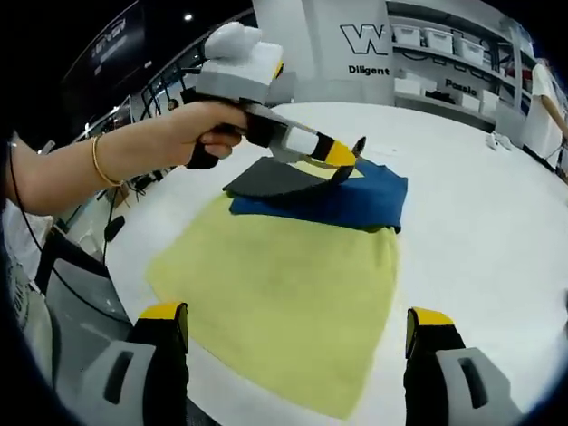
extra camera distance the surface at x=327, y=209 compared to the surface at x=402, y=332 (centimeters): 15.1
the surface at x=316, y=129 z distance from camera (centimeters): 59.3
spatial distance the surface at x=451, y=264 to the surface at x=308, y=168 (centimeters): 32.4
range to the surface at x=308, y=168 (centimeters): 39.8
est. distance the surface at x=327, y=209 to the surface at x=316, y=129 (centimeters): 41.1
